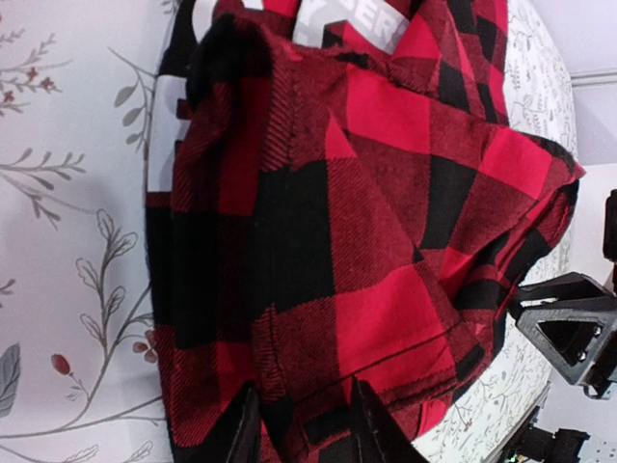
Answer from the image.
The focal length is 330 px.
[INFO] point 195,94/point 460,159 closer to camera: Point 195,94
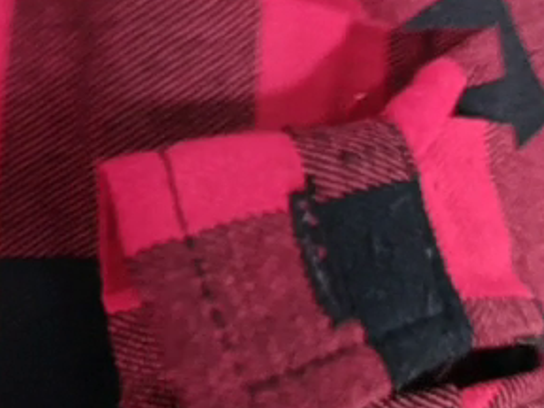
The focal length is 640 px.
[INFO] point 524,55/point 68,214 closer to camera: Point 68,214
